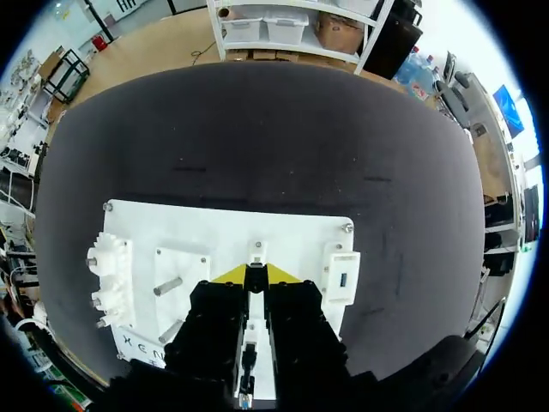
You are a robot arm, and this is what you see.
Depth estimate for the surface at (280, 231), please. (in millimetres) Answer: roughly 166 mm
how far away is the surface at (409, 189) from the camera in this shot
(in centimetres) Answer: roughly 18.1 cm
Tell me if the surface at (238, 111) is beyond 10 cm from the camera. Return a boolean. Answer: true
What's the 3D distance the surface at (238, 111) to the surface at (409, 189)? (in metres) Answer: roughly 0.238 m
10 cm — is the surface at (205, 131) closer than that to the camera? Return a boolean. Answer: false
